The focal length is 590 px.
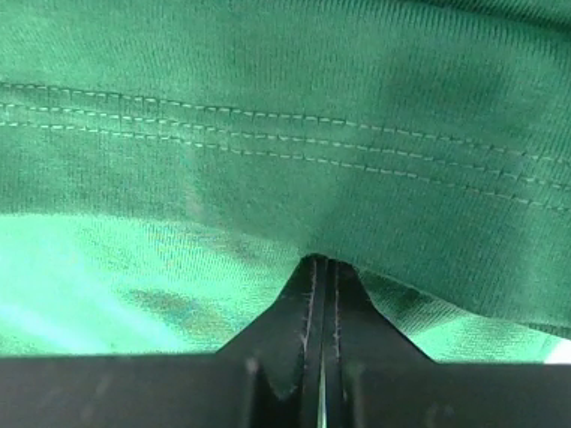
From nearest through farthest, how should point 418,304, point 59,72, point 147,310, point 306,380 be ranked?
point 306,380 → point 59,72 → point 418,304 → point 147,310

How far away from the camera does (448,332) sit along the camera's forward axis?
134 mm

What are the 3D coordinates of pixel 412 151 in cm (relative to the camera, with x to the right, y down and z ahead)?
(2.0, -1.0, 8.9)

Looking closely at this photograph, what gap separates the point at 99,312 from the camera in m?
0.167

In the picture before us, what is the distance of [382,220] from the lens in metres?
0.093

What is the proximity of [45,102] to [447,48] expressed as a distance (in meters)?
0.066

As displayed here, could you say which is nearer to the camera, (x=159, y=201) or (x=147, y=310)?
(x=159, y=201)

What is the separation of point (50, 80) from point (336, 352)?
6.3 centimetres

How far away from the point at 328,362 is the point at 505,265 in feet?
0.096

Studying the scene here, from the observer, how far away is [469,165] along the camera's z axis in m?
0.085

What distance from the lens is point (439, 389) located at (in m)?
0.033

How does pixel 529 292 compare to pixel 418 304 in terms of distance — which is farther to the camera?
pixel 418 304

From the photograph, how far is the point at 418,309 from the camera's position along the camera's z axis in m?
0.129

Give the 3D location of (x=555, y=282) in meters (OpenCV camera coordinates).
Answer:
(0.039, 0.010, 0.082)

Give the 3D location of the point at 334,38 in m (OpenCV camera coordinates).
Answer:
(0.007, -0.026, 0.085)

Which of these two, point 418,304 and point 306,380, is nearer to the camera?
point 306,380

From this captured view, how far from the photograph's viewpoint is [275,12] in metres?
0.085

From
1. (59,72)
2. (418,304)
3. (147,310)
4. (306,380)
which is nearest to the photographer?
(306,380)

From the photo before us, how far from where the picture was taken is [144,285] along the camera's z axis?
0.503ft

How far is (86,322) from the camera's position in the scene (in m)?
0.173

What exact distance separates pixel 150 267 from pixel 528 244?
9.4 cm

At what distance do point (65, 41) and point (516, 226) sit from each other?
0.241 feet

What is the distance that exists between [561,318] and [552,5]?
46 mm
